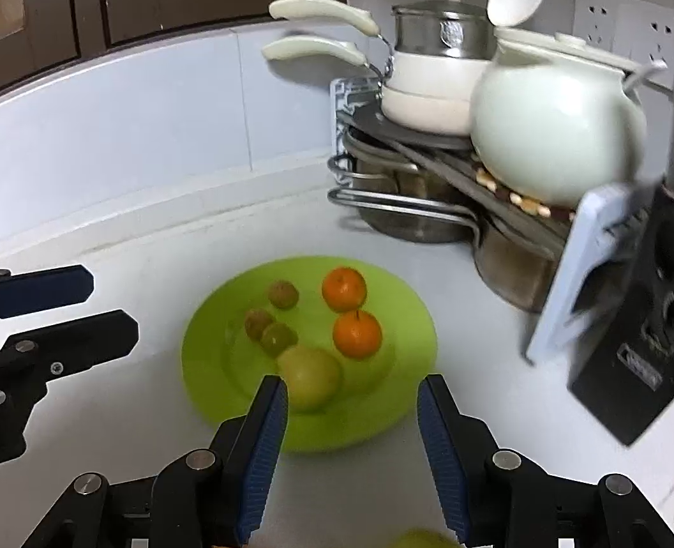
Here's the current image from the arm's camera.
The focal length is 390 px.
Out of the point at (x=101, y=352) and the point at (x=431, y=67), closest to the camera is the point at (x=101, y=352).
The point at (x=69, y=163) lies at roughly forty-two centimetres from the camera.
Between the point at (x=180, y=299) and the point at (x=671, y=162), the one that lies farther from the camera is the point at (x=180, y=299).
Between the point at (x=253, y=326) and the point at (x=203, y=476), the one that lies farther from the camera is the point at (x=253, y=326).
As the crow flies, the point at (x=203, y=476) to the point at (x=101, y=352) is eight centimetres.
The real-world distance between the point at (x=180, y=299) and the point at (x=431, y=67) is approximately thirty-six centimetres.
